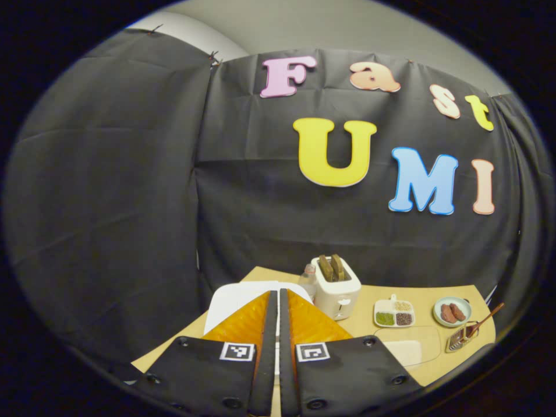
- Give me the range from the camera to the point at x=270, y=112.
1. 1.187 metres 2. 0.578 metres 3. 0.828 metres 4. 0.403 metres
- 3. 0.828 metres
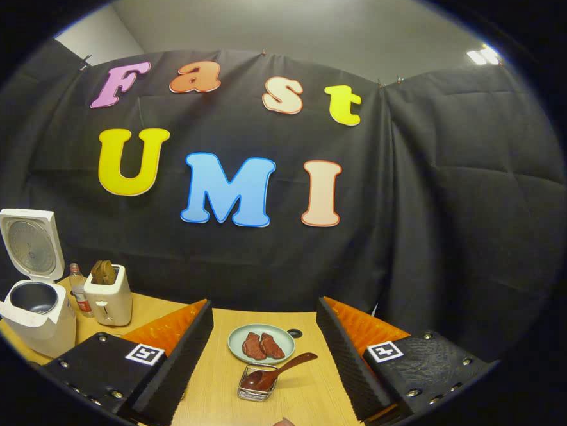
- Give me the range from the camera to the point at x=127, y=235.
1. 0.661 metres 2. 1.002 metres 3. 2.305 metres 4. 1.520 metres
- 1. 0.661 metres
